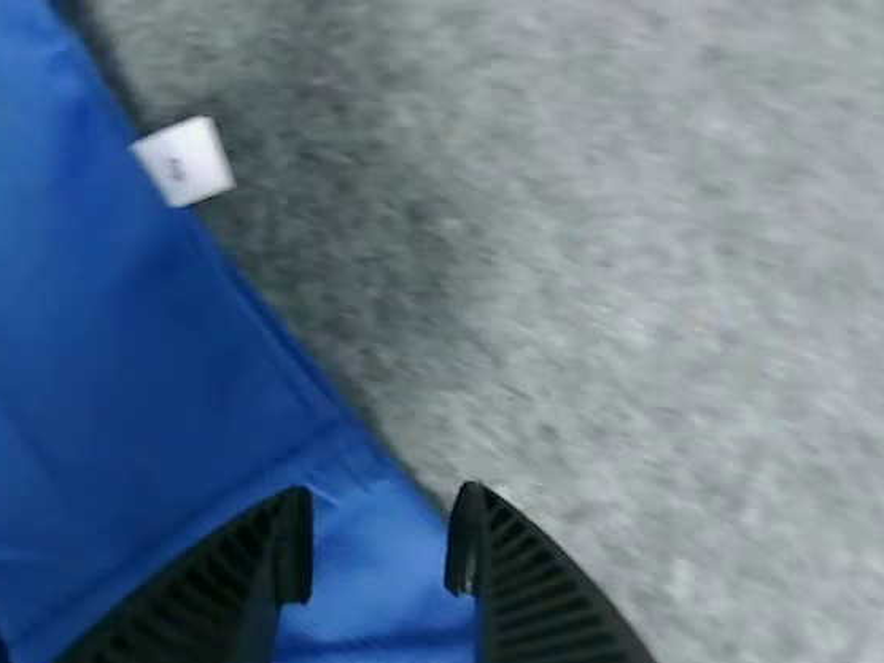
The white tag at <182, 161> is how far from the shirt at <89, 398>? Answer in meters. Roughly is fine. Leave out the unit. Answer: 0.06
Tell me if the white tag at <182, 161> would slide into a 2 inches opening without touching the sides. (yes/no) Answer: Yes
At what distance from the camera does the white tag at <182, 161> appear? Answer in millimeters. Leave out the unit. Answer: 160
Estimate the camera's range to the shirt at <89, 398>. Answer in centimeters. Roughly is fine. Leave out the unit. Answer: 15
